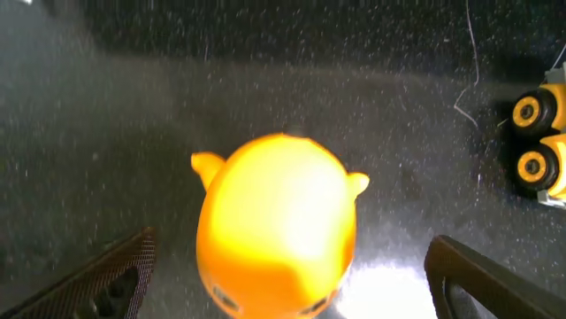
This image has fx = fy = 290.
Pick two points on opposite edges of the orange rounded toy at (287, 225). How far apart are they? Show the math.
True span ≈ 5.2 cm
Endpoints: (198, 225), (355, 225)
Span in the image = 355 - 198 = 157 px
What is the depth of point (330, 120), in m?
0.23
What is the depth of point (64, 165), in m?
0.22
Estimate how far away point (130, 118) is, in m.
0.23
